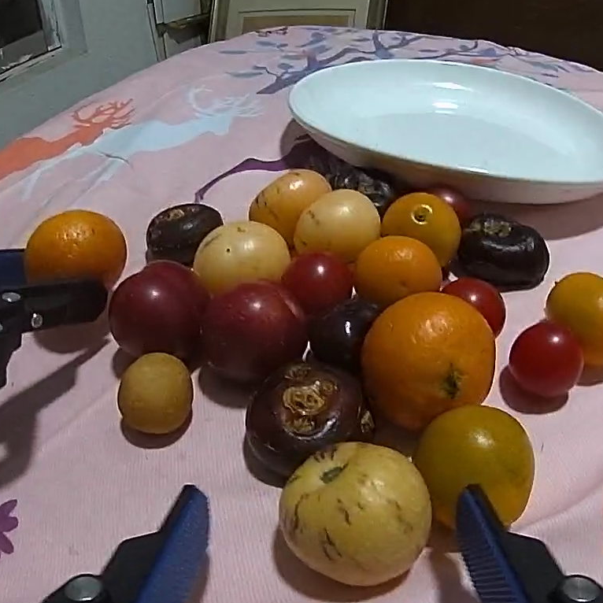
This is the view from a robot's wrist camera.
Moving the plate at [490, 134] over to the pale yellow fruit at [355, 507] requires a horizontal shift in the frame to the left.
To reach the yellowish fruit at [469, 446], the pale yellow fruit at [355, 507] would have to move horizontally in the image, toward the right.
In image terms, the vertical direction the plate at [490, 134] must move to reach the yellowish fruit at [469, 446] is down.
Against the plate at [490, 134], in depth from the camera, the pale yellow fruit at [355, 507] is closer.
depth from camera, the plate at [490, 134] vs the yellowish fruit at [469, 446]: farther
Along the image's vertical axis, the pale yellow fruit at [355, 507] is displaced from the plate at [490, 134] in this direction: down.
